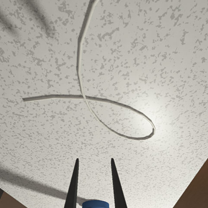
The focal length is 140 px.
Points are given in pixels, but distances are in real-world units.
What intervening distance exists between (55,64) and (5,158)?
0.804ft

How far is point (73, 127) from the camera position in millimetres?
219

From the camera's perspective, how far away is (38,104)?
0.185 meters

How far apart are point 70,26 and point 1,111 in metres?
0.157

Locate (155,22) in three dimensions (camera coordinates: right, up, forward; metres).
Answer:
(0.048, 0.077, 0.133)

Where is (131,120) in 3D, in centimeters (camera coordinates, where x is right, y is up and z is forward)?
(4.2, -2.5, 21.4)

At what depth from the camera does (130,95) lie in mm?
184

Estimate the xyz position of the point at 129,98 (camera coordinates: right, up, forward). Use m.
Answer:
(0.034, 0.007, 0.188)

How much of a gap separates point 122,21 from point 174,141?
214 mm

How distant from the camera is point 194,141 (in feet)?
0.836

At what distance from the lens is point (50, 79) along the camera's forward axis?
163 mm

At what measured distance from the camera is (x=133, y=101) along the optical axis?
0.191 metres

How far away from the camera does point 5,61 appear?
145mm

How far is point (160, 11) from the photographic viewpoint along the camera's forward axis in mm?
128

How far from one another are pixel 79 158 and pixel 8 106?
163 millimetres

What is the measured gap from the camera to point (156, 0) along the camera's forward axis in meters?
0.123

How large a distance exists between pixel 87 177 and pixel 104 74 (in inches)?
10.67
